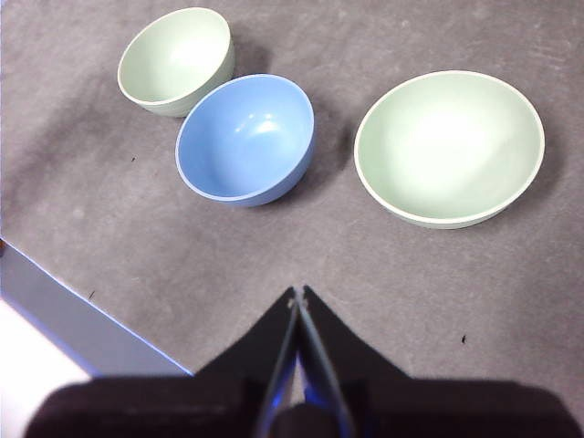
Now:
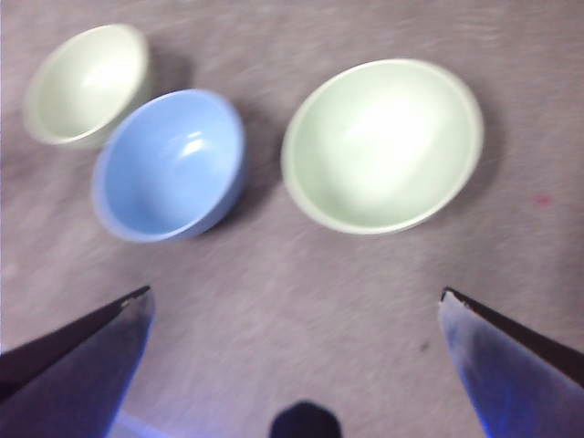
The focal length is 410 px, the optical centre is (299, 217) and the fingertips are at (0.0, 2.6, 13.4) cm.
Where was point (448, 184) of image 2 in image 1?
[505, 192]
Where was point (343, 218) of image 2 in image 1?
[399, 207]
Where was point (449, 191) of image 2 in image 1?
[506, 198]
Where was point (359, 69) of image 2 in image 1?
[431, 77]
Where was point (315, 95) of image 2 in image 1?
[388, 94]
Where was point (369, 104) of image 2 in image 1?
[436, 110]
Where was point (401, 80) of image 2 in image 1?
[471, 92]
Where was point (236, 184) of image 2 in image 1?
[302, 165]
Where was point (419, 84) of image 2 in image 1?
[488, 97]
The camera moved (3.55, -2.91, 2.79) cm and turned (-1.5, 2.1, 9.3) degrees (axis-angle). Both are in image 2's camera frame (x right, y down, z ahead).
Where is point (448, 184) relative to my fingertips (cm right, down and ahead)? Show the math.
Match in image 1: (505, 192)
Lens distortion: small
With the camera's turn undone = (505, 192) rotated by (1.5, -2.1, -9.3) degrees = (480, 150)
Shift in y = 150 - 184 = -34 px
Pixels from centre = 150 - 217 = -67 px
Depth = (focal length * move down - pixels from centre * move ahead) / shift = (410 * (-2.91) - (-67) * 2.79) / (-34) = (-1193.1 - (-186.93)) / (-34) = -1006.17 / (-34) = 29.6 cm
Right of the camera = (x - centre x) * depth / focal length = (448 - 299) * 29.6 / 410 = 10.8 cm
Down from the camera = (y - centre y) * depth / focal length = (184 - 217) * 29.6 / 410 = -2.4 cm
From the fingertips = (right, down, depth) - fingertips = (10.8, -2.4, 29.6) - (0.0, 2.6, 13.4) = (10.8, -5.0, 16.2) cm
Between the fingers? no
